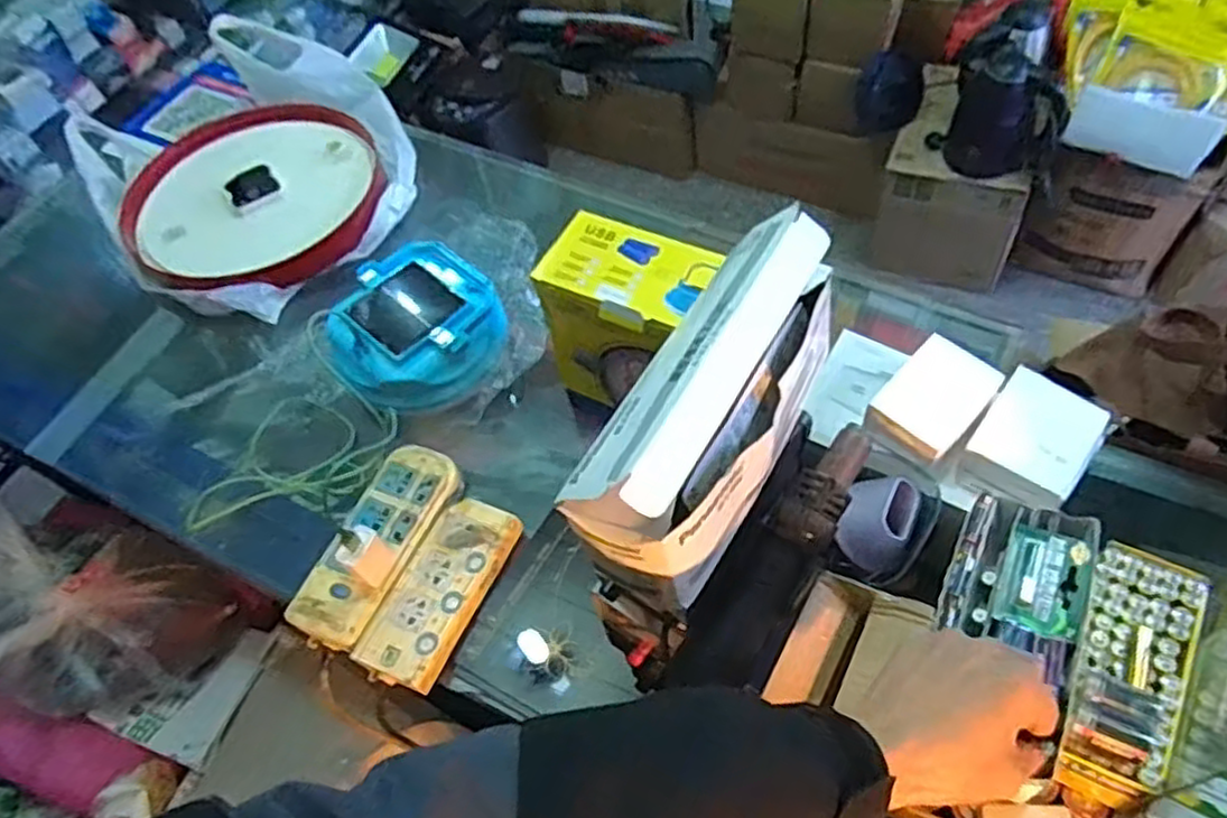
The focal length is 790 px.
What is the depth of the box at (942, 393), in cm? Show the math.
Edges: (966, 351), (898, 450)
Actual size ≈ 9.6 cm
Size in the image = √((966 - 898)² + (450 - 351)²) = 120 px
Depth = focal length × actual size / size in the image = 790 × 9.6 / 120 = 63.2 cm
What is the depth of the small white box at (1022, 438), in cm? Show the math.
Edges: (1043, 374), (979, 490)
Actual size ≈ 10.4 cm
Size in the image = √((1043 - 979)² + (490 - 374)²) = 132 px
Depth = focal length × actual size / size in the image = 790 × 10.4 / 132 = 62.2 cm
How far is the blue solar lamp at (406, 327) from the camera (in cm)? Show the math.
Edges: (324, 327), (509, 327)
Actual size ≈ 19.0 cm
Size in the image = 509 - 324 = 185 px
Depth = focal length × actual size / size in the image = 790 × 19.0 / 185 = 81.1 cm
